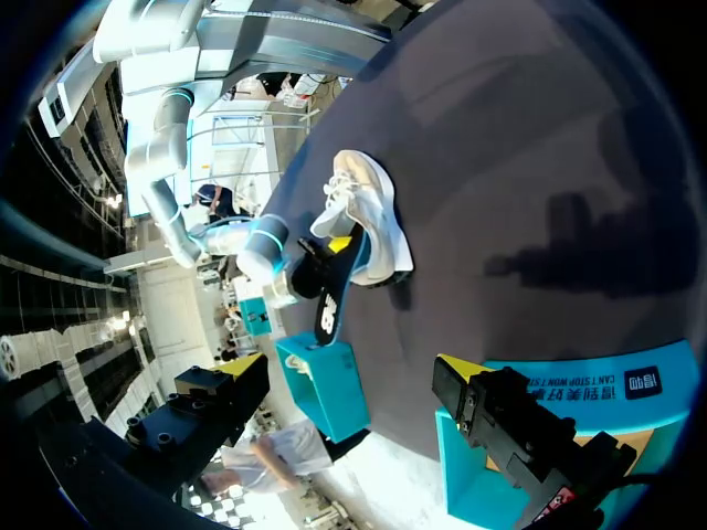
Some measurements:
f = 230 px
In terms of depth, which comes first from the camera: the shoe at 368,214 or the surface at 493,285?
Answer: the surface at 493,285
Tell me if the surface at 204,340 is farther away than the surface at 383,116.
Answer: yes
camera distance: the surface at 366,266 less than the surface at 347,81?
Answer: yes
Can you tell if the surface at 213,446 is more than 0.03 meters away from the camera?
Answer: yes
